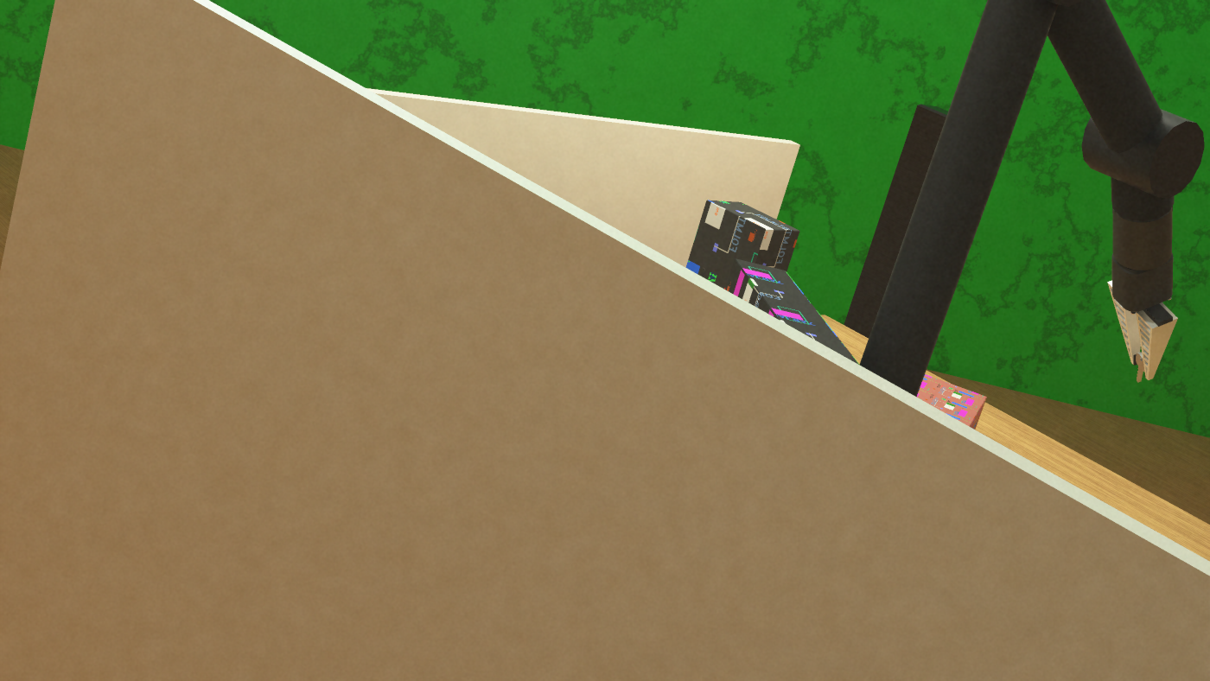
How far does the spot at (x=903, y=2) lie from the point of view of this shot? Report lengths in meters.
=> ~5.08 metres
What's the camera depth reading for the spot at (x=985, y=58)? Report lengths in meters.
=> ~1.75 metres
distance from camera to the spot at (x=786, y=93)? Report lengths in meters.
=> ~5.12 metres
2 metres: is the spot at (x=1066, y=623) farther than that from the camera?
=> no
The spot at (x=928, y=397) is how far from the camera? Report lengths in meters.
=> ~2.27 metres
